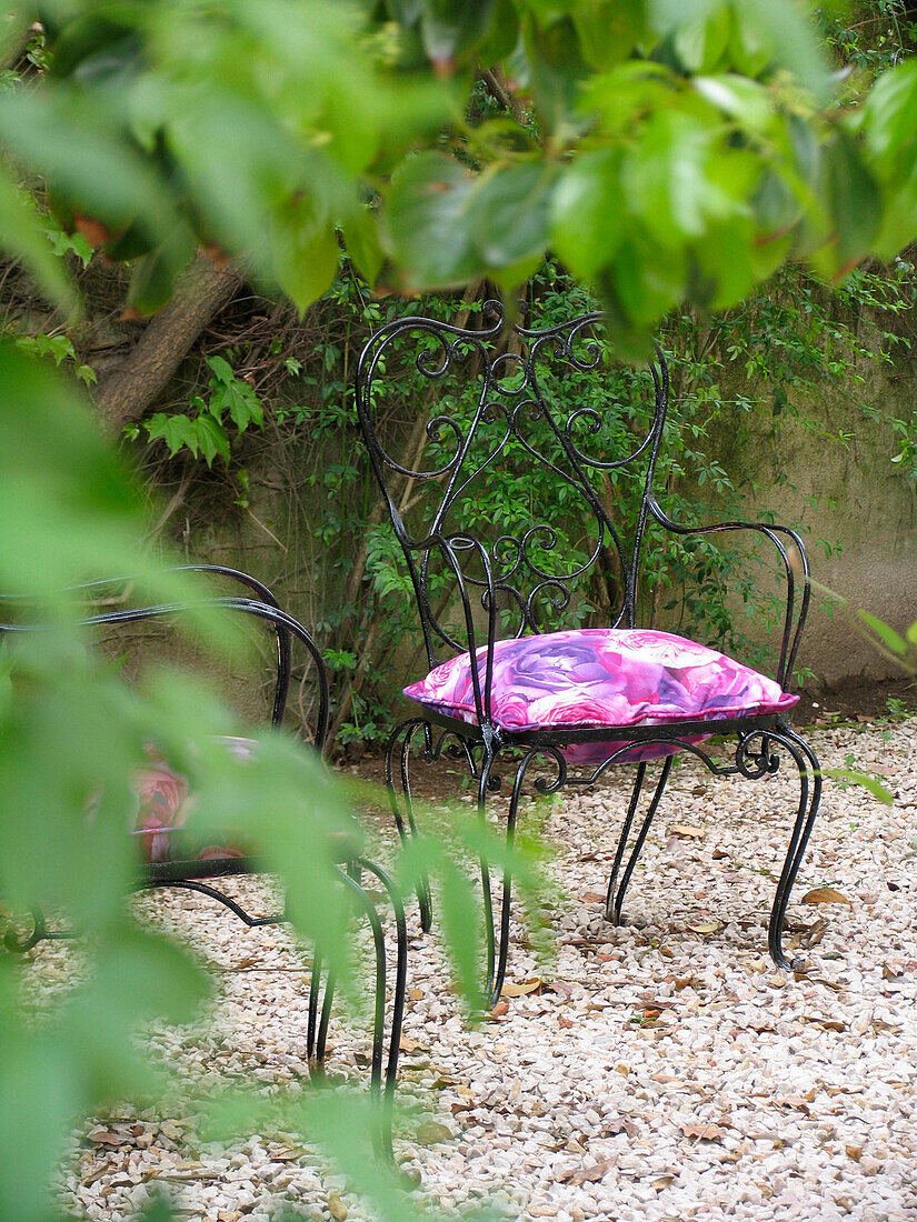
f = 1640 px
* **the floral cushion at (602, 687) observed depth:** 1.93m
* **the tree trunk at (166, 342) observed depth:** 2.68m
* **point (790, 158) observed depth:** 1.00m
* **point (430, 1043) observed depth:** 1.89m
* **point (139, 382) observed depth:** 2.67m
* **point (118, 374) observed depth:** 2.68m
